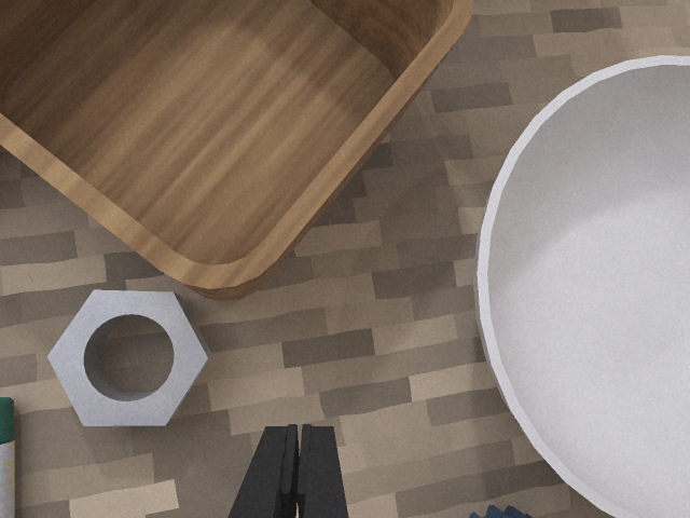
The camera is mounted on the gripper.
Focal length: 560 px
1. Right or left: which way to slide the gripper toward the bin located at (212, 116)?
Hmm, left.
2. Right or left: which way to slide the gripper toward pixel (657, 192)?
Hmm, right.
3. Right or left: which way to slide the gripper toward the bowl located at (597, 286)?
Hmm, right.
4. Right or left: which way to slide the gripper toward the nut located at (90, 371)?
Hmm, left.
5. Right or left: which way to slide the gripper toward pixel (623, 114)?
Hmm, right.
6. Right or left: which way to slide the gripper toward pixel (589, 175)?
Hmm, right.
